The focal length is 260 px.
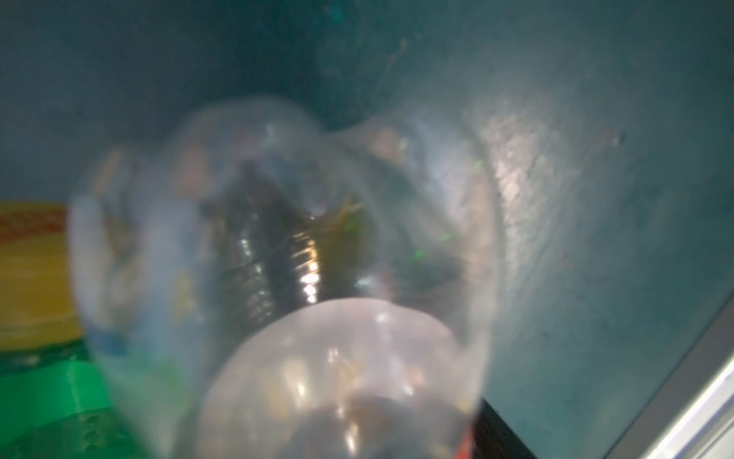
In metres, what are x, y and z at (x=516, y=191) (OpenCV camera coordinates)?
(0.044, -0.016, 0.072)

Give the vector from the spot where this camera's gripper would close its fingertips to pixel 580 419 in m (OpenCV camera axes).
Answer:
(0.085, 0.009, 0.005)

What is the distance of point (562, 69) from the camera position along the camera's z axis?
0.062 m

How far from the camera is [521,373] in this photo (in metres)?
0.093

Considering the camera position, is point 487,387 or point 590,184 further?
point 487,387

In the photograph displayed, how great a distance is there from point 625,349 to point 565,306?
28 mm

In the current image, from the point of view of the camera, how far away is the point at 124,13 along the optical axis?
0.209 ft

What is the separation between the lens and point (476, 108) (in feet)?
0.216

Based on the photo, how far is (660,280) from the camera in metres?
0.079

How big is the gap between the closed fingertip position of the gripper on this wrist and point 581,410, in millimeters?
85

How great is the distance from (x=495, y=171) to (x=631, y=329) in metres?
0.070

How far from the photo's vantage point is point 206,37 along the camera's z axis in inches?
2.53

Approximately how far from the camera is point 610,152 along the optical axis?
0.068 meters

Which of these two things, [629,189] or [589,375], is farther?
[589,375]

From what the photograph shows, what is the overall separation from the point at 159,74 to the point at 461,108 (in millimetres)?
79

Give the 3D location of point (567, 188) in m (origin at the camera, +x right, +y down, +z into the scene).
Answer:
(0.057, -0.017, 0.071)

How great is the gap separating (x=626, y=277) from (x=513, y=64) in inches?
2.70

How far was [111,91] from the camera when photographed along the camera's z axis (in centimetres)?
7.0

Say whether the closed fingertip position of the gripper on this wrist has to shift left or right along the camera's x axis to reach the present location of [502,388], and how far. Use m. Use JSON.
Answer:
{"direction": "right", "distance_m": 0.054}

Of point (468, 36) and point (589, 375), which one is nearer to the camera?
point (468, 36)

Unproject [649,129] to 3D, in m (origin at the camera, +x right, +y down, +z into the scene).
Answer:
(0.073, -0.030, 0.065)

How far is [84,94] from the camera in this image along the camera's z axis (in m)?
0.070

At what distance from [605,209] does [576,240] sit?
1.0 cm

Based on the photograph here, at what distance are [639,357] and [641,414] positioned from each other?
0.027 metres
